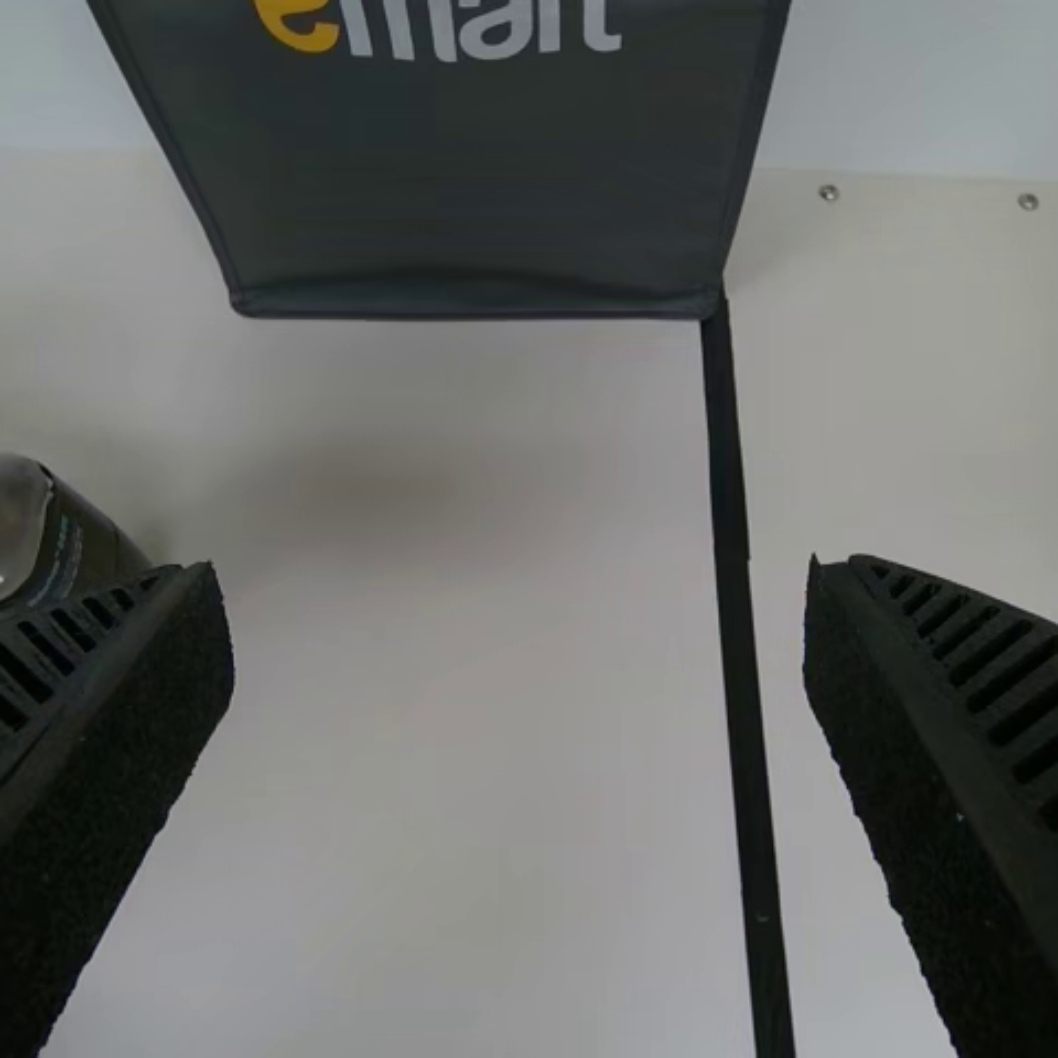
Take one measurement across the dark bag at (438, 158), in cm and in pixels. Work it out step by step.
Physical span ≈ 28.8 cm
Opposite edges: (170, 158), (750, 158)
Apparent span = 750 − 170 = 580 px
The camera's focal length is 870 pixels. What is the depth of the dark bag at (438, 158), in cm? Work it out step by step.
Depth = focal length × physical span / apparent span = 870 × 28.8 / 580 = 43.2 cm
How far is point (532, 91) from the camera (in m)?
0.381
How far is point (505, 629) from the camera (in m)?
0.450
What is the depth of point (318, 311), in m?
0.517
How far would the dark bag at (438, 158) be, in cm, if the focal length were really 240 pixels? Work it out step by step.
Depth = focal length × physical span / apparent span = 240 × 28.8 / 580 = 11.9 cm
